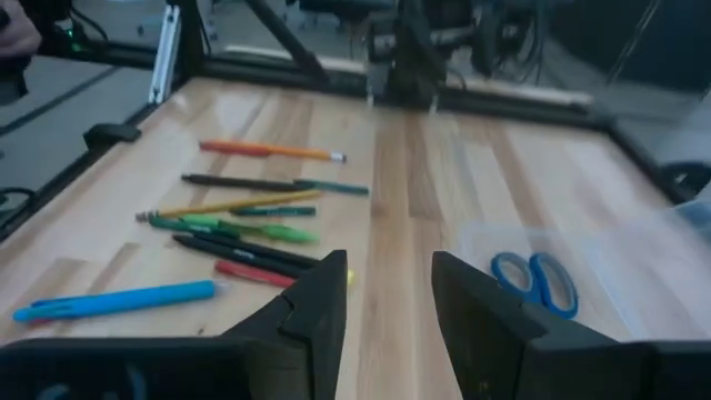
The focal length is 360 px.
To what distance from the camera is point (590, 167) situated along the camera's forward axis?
0.538 metres

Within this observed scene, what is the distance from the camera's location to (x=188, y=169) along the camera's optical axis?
42.3 cm

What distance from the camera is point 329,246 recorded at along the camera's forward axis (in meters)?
0.355

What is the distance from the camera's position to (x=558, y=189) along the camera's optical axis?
47.9cm

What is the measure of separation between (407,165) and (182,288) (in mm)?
308

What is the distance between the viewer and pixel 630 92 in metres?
3.296

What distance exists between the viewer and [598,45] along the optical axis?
355.0 centimetres

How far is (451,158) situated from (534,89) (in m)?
0.348

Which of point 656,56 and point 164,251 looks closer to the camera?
point 164,251

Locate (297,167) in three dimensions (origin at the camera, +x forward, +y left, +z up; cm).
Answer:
(45.0, 7.4, 4.3)

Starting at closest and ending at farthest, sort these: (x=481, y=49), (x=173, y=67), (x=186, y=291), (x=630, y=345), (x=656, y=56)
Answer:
(x=630, y=345) → (x=186, y=291) → (x=481, y=49) → (x=173, y=67) → (x=656, y=56)

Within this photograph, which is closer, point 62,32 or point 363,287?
point 363,287

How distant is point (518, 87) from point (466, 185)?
0.372 meters

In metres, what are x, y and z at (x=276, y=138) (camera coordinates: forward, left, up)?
(0.498, 0.111, 0.087)

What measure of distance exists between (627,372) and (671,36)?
426.1 cm

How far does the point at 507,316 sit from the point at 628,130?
2.337 feet

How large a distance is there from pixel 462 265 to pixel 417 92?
56.2cm

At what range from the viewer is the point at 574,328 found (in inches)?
2.44

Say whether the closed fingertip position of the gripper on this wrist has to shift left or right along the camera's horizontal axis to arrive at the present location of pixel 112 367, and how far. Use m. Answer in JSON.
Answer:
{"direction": "left", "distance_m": 0.035}

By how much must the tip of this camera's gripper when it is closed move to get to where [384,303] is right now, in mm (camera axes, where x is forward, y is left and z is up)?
(201, -14, -69)

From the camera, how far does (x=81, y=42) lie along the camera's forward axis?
0.641 m

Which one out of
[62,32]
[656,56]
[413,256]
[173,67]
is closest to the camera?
[413,256]

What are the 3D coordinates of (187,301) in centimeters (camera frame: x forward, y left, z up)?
(29.0, 13.7, -8.1)

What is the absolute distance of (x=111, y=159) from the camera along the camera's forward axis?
421 mm

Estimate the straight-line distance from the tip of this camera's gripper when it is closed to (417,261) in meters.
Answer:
0.251

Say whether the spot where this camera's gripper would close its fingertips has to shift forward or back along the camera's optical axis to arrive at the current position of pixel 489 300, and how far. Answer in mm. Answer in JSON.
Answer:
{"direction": "back", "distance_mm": 36}

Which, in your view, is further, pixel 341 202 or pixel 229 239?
pixel 341 202
